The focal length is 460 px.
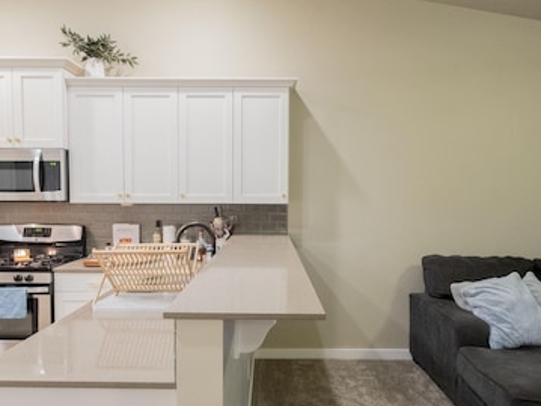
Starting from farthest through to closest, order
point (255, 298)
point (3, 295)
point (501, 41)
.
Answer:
point (501, 41), point (3, 295), point (255, 298)

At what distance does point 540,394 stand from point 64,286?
3085 mm

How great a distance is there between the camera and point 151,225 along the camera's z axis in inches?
154

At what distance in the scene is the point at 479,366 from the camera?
256 centimetres

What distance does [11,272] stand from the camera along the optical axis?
3.31 metres

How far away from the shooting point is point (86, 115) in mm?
3554

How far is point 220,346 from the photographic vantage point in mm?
1301

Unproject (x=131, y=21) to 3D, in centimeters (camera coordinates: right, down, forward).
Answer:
(-117, -151, 388)

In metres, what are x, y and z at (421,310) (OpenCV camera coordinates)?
(1.18, 0.84, 3.55)

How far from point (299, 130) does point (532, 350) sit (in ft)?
7.57

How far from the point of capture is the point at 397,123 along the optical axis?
387cm

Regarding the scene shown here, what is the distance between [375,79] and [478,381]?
2442mm

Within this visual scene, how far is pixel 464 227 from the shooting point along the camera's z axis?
3.90m

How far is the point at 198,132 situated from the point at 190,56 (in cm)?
74

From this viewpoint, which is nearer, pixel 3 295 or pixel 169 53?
pixel 3 295

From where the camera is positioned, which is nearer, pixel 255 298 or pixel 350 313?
pixel 255 298

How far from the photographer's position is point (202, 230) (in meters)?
3.90

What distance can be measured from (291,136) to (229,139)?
1.93 feet

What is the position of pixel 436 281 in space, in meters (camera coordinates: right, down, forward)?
(1.29, 0.62, 3.55)

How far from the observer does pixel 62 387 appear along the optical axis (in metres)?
1.36

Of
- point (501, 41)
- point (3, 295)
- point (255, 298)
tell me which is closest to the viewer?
point (255, 298)

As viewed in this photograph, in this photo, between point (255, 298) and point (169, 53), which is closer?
point (255, 298)

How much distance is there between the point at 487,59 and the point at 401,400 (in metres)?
2.81
